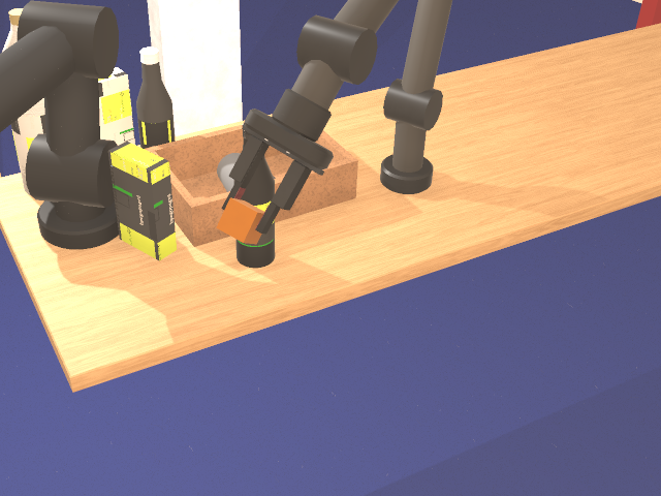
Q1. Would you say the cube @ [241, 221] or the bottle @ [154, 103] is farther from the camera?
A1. bottle

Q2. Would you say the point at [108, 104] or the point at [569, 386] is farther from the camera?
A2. point at [569, 386]

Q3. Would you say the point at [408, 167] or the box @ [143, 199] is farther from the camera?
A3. point at [408, 167]

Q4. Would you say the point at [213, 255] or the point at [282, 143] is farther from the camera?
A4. point at [213, 255]

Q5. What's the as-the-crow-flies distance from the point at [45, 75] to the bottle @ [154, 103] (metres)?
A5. 0.27

